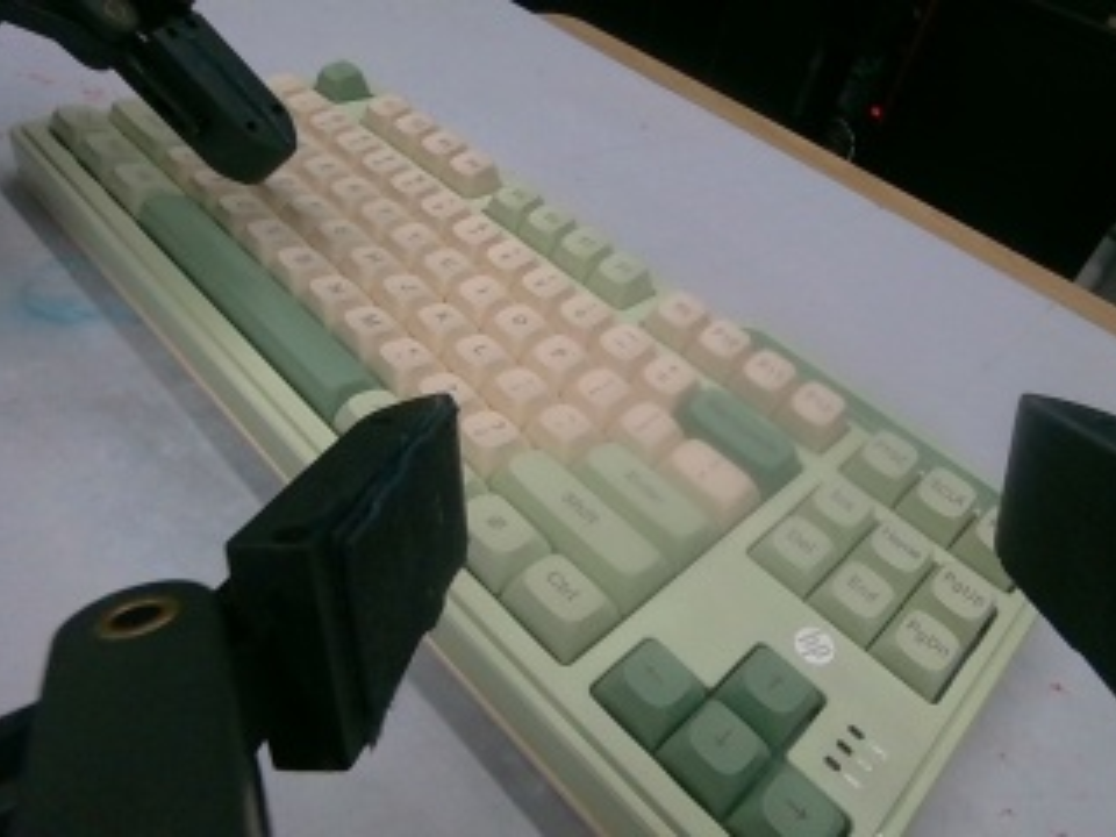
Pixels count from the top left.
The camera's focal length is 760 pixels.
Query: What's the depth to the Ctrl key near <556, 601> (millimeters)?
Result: approx. 169 mm
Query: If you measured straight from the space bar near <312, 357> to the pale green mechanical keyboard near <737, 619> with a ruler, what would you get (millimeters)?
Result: approx. 135 mm
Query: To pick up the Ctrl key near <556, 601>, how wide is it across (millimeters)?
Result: approx. 22 mm
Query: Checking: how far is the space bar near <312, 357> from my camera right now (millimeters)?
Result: approx. 209 mm
